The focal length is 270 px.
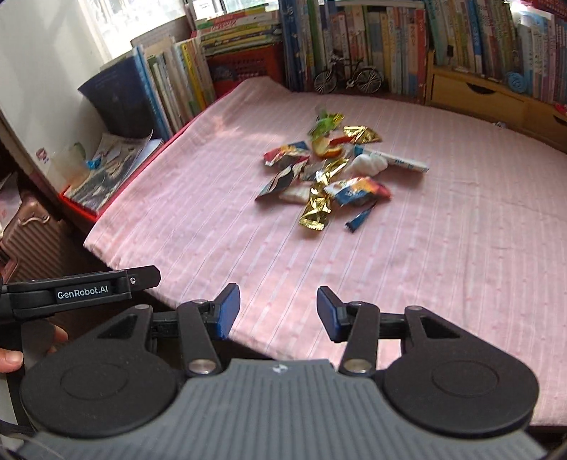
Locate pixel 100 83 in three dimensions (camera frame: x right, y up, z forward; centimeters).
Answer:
(-43.2, 34.6, 44.7)

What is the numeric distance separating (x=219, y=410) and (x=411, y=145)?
0.487m

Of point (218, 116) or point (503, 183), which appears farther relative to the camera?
point (218, 116)

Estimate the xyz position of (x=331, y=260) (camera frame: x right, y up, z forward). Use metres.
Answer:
(0.058, -0.037, 0.315)

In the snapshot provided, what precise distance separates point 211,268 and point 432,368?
0.320 metres

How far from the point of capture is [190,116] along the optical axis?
0.655 m

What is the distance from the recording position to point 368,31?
477mm

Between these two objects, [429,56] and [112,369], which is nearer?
[112,369]

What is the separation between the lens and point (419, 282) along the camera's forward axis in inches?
10.81

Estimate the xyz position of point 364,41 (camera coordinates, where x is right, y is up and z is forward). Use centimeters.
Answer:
(19.3, 44.8, 49.5)

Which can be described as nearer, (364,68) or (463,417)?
(463,417)

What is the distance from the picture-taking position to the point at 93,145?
559mm

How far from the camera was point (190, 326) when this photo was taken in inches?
2.99

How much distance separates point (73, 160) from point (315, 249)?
2.036 feet

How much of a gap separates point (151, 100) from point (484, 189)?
0.662 metres

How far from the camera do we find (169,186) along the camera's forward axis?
472 mm

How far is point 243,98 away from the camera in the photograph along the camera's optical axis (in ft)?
1.965

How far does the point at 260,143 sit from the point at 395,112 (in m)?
0.300

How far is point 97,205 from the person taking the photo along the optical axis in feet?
1.384

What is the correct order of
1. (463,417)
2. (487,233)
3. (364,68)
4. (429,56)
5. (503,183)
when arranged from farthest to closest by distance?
1. (364,68)
2. (429,56)
3. (503,183)
4. (487,233)
5. (463,417)

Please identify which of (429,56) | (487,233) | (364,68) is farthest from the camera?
(364,68)

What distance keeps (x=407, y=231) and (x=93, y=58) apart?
2.680ft

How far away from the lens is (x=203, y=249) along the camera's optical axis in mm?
364
